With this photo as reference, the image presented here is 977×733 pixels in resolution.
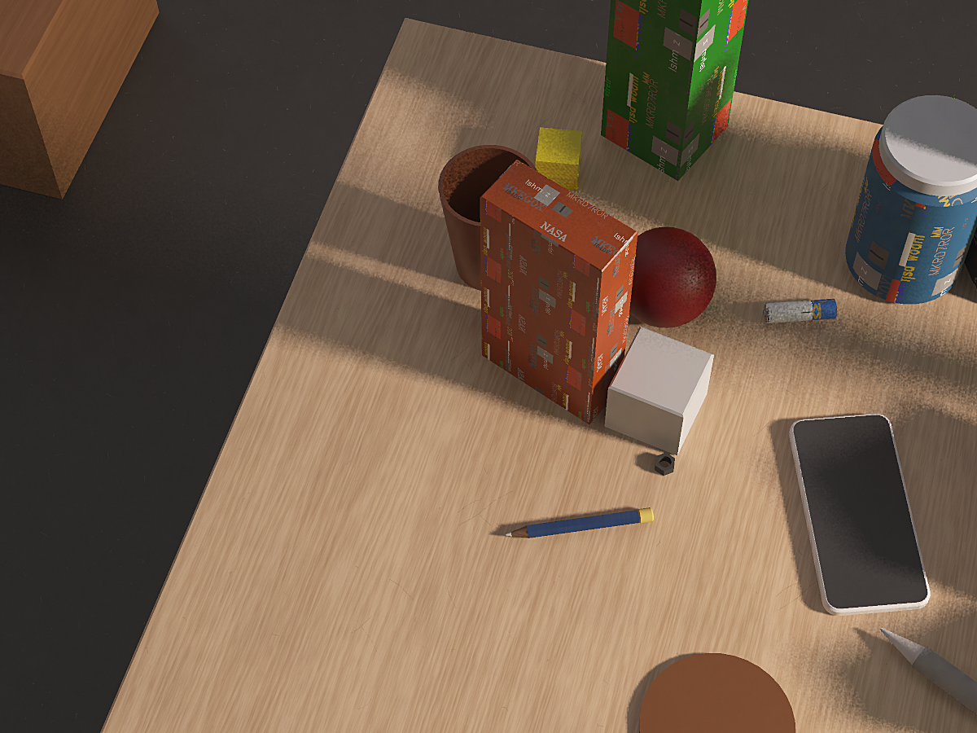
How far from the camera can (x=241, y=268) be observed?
8.128ft

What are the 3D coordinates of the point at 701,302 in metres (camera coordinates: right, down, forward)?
(0.147, -0.044, 1.311)

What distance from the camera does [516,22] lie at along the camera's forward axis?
106.28 inches

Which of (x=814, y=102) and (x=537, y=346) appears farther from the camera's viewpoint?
(x=814, y=102)

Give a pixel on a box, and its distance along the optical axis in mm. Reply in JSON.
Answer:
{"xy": [554, 288], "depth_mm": 1204}

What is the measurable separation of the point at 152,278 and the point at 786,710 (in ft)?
4.778

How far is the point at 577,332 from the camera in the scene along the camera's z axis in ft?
4.019

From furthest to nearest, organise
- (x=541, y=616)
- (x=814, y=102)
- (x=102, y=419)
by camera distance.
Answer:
(x=814, y=102) > (x=102, y=419) > (x=541, y=616)

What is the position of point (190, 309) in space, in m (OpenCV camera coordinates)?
(-0.383, -0.073, 2.443)

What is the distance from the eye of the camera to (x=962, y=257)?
4.366 feet

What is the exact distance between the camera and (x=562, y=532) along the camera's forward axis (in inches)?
49.57

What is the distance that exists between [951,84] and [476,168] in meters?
1.480

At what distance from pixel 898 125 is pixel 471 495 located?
1.237 ft

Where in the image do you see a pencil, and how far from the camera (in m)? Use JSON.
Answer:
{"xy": [584, 524], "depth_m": 1.259}

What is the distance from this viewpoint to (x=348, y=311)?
1359 millimetres

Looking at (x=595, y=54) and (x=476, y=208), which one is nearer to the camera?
(x=476, y=208)

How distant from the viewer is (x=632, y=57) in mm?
1346

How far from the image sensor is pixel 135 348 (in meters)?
2.412

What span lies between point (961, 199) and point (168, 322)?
1.383 metres
